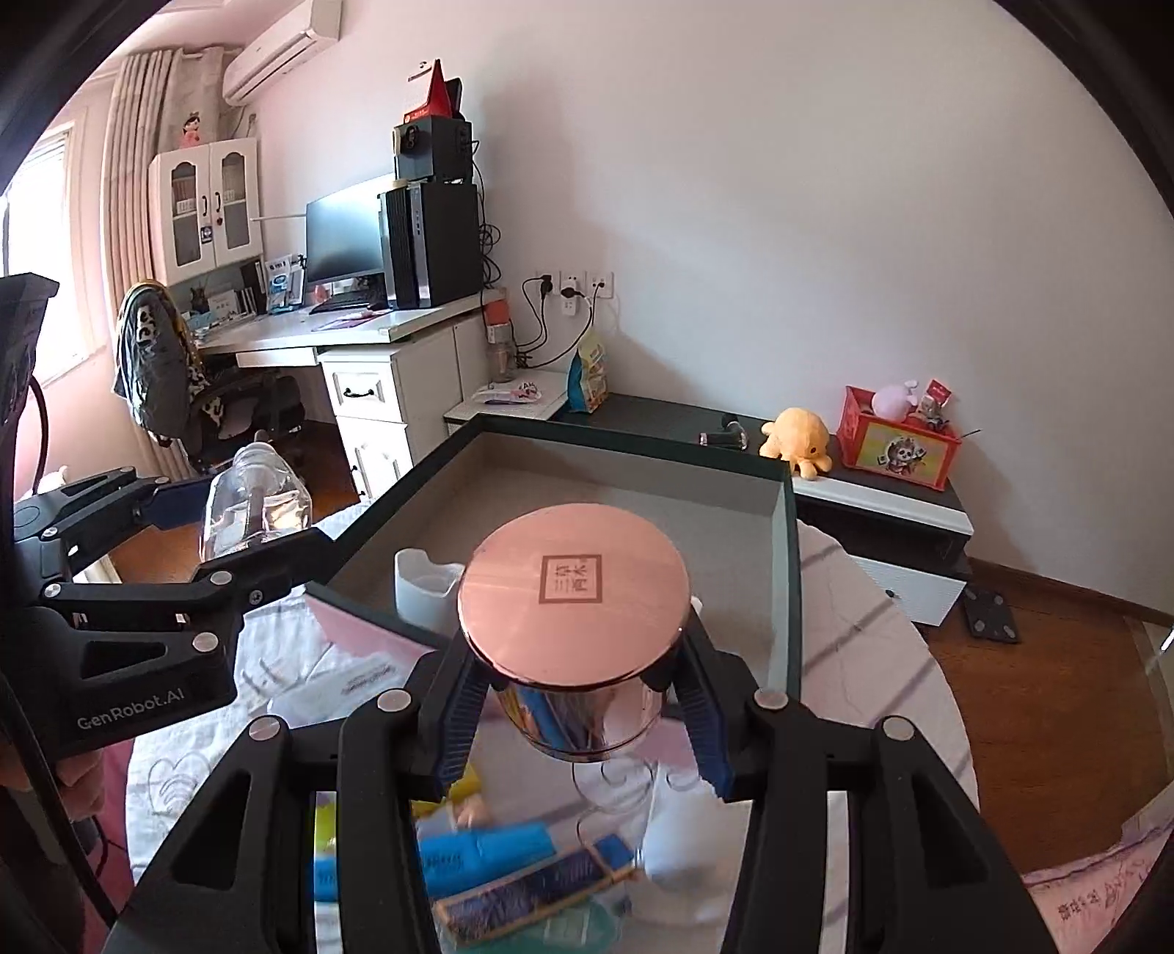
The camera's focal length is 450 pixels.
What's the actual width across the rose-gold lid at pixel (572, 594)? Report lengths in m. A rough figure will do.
About 0.05 m

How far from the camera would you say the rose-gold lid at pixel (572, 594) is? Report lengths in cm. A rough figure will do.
About 9 cm

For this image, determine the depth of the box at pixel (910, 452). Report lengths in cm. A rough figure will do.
About 94 cm

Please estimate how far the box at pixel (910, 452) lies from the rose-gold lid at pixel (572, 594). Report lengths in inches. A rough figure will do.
About 48 in

